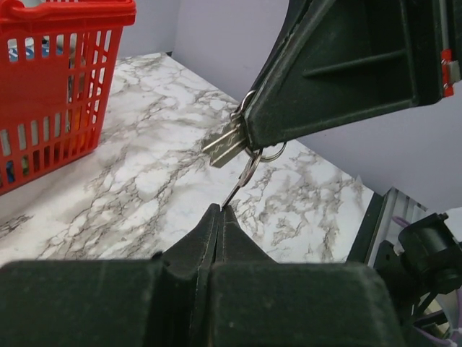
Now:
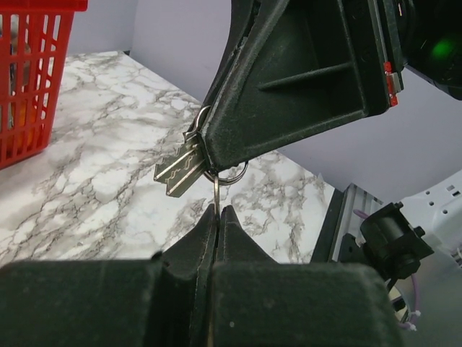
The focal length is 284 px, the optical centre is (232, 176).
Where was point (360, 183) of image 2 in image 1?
[402, 187]
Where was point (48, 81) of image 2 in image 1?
[99, 88]
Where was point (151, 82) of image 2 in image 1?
[191, 83]
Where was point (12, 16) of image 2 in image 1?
[71, 34]
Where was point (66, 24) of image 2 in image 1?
[115, 37]
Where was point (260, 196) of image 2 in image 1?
[294, 198]
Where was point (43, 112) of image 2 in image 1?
[94, 116]
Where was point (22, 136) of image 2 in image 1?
[76, 138]
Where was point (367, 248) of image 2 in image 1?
[404, 258]
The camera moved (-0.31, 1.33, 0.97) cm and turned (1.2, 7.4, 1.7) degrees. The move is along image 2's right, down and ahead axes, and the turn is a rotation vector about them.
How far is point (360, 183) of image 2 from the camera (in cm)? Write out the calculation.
Same point in image 1: (402, 187)
Lens distortion: small
With the camera's turn undone = (402, 187) rotated by (-1.2, -7.4, -1.7) degrees = (356, 188)
Shift in y = 188 − 183 = 5 px, too small to triangulate
Depth ≈ 71.3 cm
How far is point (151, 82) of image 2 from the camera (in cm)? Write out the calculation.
Same point in image 1: (191, 83)
Lens distortion: small
With the camera's turn undone = (191, 83) rotated by (-1.2, -7.4, -1.7) degrees = (150, 89)
Shift in y = 89 − 82 = 7 px, too small to triangulate
Depth ≈ 73.5 cm
